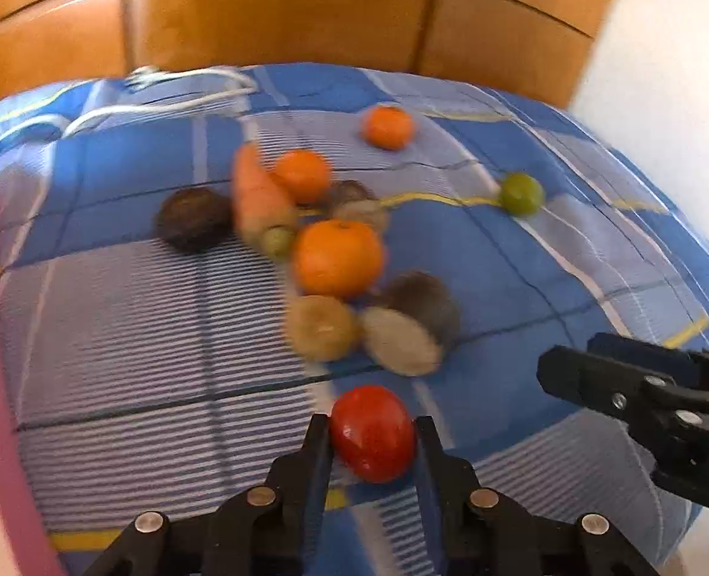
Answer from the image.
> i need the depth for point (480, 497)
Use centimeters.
Seen from the camera, point (480, 497) lies at a depth of 7 centimeters.
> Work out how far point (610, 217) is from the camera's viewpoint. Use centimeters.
From the viewpoint of this photo, point (610, 217) is 29 centimeters away.
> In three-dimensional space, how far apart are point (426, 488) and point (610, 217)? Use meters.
In the real scene, point (426, 488) and point (610, 217) are separated by 0.33 meters, point to point.
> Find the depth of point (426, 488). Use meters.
The distance from the camera to point (426, 488) is 0.09 meters.
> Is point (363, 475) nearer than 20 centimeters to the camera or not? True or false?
True.
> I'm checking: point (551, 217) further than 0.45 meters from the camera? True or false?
False.
